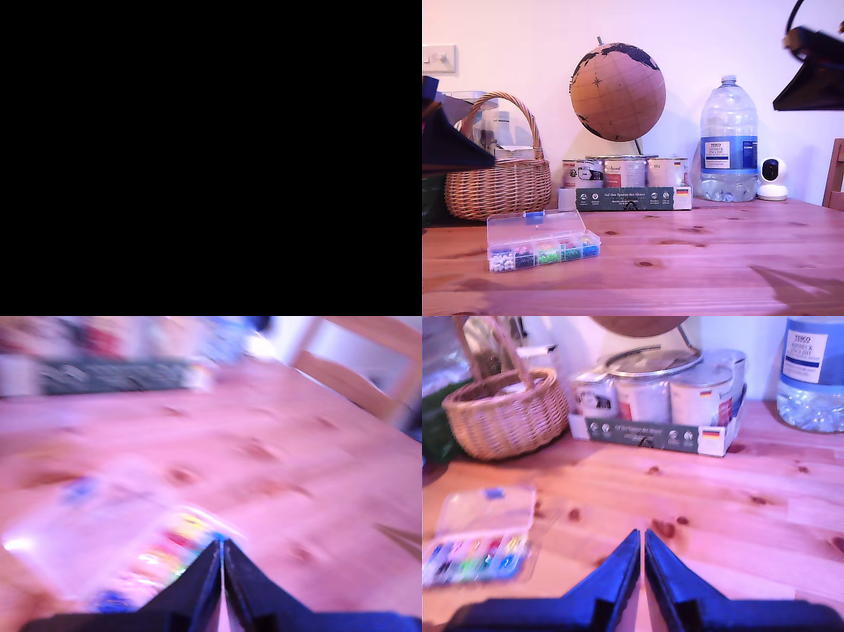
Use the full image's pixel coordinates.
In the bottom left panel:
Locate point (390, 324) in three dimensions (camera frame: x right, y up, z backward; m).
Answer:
(0.380, 0.318, -0.696)

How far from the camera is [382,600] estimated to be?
0.281 meters

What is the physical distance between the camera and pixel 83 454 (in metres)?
0.342

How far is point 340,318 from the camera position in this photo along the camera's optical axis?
0.777 meters

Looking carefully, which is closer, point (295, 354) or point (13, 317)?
point (13, 317)

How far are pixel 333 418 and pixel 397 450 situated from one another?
119 millimetres

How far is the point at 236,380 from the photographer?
2.067 feet

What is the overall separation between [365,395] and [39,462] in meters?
0.694

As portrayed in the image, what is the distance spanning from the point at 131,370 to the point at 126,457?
0.546 ft

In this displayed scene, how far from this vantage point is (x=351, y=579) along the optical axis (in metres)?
0.291

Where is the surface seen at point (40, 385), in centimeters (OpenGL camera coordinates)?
(-20.9, 10.8, -40.3)

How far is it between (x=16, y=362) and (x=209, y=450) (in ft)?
0.797

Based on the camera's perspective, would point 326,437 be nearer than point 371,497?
No

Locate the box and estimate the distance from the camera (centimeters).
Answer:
(131, 540), 26.8 centimeters

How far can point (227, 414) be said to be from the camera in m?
0.503

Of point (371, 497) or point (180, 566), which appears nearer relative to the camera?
point (180, 566)

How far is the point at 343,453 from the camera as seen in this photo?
0.490 metres

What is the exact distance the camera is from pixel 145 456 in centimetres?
36.5
